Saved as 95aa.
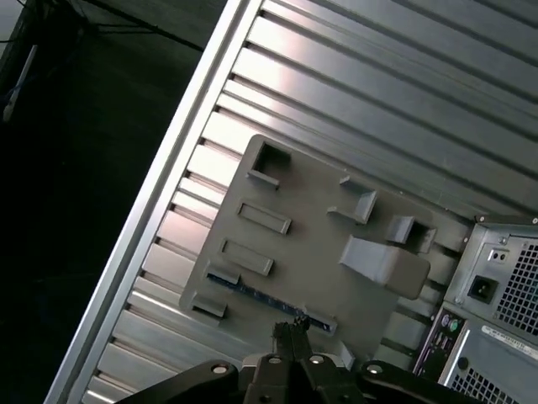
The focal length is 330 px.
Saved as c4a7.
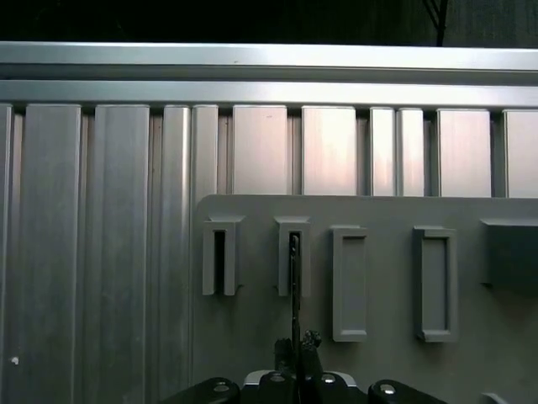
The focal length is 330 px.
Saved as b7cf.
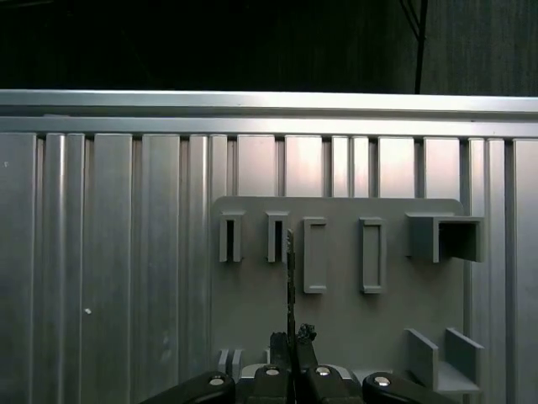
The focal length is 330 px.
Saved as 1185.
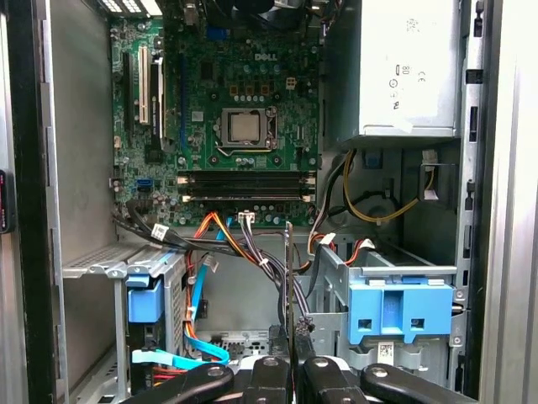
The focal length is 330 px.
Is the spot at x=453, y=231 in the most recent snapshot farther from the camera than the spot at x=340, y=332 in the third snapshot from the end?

yes

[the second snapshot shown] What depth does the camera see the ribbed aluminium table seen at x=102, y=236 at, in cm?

18.6

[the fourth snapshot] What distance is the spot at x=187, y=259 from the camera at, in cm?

35.6

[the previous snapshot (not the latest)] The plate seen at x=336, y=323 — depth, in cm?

27.3

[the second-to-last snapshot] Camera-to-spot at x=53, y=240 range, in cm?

27.3

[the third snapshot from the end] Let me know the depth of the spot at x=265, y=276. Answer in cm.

18.1

